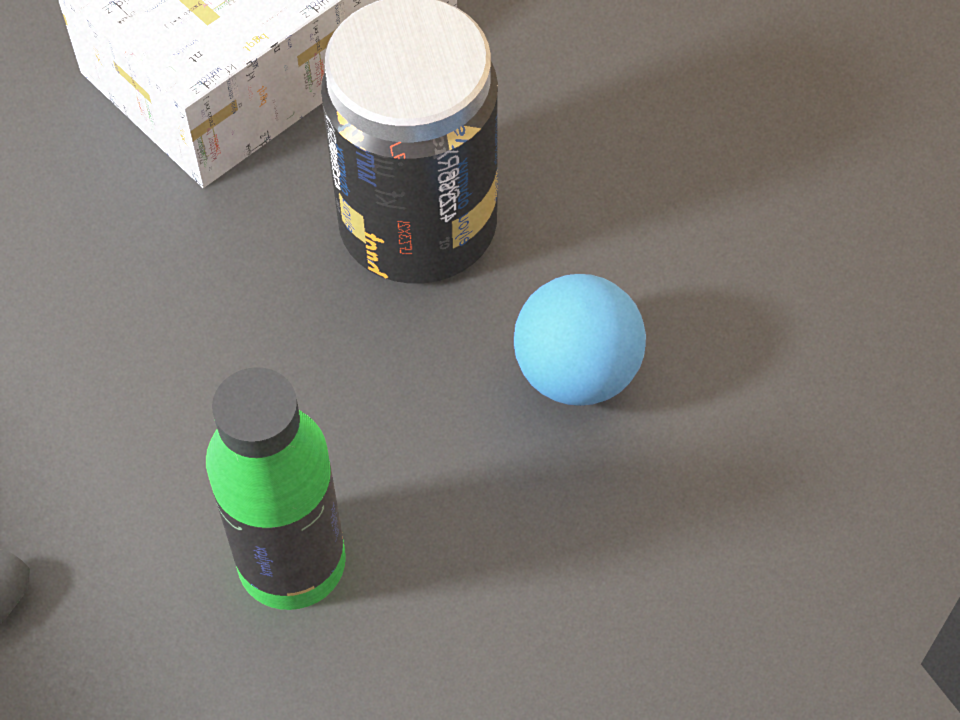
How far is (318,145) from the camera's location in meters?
0.863

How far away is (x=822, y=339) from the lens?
80.7cm

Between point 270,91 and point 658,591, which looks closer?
point 658,591

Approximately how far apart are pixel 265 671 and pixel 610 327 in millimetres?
200

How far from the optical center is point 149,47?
814mm

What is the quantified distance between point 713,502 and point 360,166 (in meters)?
0.207

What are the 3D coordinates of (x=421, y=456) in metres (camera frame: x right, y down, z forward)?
(-0.025, 0.042, 0.778)

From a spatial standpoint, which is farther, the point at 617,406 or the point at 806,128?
the point at 806,128

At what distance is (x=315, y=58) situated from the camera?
84.5cm

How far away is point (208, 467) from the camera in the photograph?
2.193 feet

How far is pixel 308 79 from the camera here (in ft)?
2.797

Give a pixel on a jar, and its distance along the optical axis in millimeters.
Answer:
[412,138], 727 millimeters

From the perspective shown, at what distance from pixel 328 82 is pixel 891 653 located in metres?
0.327

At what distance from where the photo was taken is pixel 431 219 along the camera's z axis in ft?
2.536

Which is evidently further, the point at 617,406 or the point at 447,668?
the point at 617,406

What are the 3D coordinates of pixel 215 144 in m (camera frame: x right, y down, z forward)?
(-0.123, -0.100, 0.833)

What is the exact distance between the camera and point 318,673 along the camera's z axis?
72.9 cm

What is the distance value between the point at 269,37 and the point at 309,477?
0.247 m

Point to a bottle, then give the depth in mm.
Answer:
(274, 491), 655 mm
